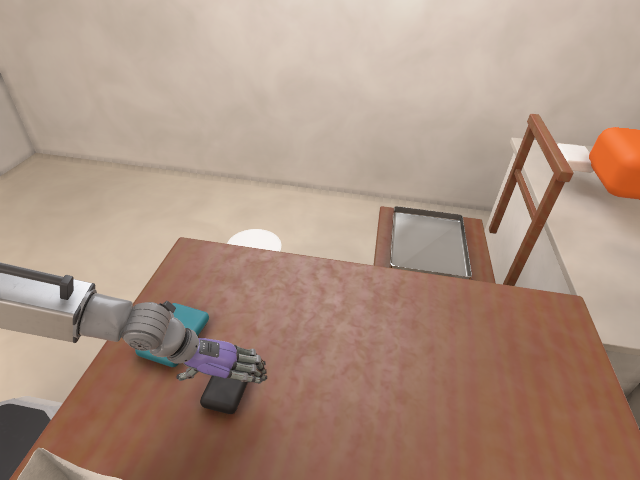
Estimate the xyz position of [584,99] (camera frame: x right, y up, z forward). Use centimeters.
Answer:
(144.2, 76.6, 224.3)

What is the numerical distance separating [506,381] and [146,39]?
2.60 metres

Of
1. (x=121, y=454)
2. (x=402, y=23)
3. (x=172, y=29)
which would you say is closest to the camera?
(x=121, y=454)

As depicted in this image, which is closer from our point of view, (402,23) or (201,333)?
(201,333)

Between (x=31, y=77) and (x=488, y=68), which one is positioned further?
(x=31, y=77)

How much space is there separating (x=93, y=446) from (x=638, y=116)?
2.83m

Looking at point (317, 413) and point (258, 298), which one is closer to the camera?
point (317, 413)

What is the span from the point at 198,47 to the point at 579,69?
211.1cm

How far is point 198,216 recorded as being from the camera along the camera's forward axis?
102.64 inches

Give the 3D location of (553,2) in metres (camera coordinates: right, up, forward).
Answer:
(1.134, 1.153, 1.997)

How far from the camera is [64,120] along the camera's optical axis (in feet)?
9.57

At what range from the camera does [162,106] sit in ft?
8.91

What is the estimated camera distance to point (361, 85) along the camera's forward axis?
240.4 centimetres

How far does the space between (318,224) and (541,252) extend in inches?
51.64

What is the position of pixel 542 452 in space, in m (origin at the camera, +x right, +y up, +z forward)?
(0.448, -0.428, 0.827)

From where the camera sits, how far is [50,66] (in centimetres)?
267.5

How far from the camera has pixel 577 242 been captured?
1486 millimetres

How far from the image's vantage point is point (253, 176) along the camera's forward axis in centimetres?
293.6

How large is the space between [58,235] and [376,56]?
2.10 metres

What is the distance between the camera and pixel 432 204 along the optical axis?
2814 mm

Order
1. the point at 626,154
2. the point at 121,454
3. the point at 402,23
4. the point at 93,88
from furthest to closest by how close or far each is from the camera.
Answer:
the point at 93,88, the point at 402,23, the point at 626,154, the point at 121,454

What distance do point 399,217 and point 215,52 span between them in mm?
1525

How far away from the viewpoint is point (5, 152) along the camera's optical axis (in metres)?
2.89
